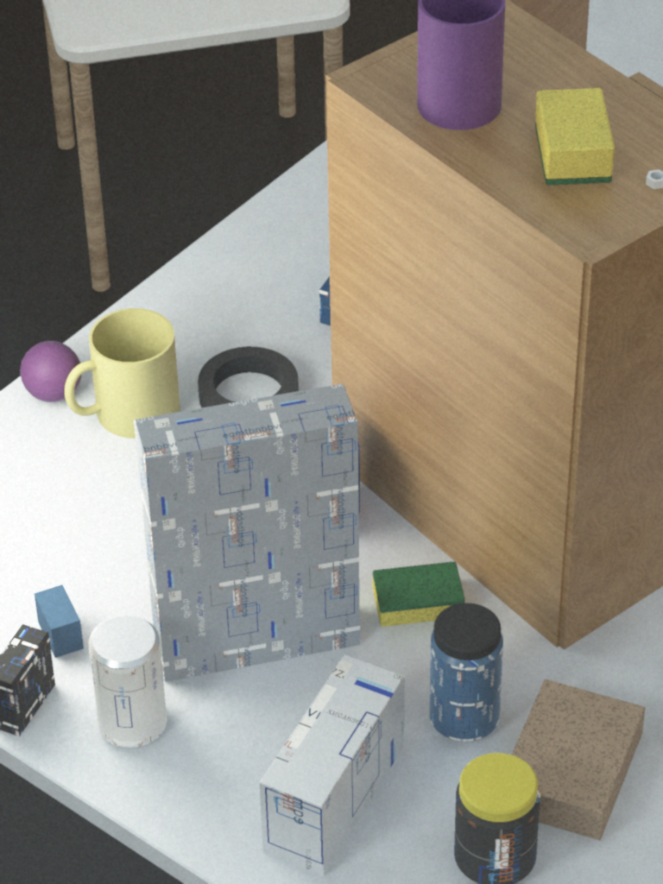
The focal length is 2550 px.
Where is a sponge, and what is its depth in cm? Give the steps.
Pixel: (416, 592)
Opposite edges: (375, 598), (462, 589)
Size in pixels = √((462 − 375)² + (598 − 589)²) = 87 px
True size ≈ 8.8 cm
Depth = focal length × true size ÷ size in pixels = 2550 × 8.8 ÷ 87 = 257.9 cm
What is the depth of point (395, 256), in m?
2.420
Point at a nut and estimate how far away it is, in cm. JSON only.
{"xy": [654, 179], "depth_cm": 225.7}
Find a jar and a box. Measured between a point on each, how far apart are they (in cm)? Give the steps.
Jar: at (465, 672), depth ≈ 235.1 cm
Box: at (252, 530), depth ≈ 237.2 cm
Offset across the image ≈ 23.6 cm
Depth offset = 237.2 − 235.1 = 2.1 cm
Total distance = √(offset across the image² + depth offset²) = √(23.6² + 2.1²) = 23.7 cm
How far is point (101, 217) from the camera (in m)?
3.912
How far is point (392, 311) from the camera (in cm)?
247.1
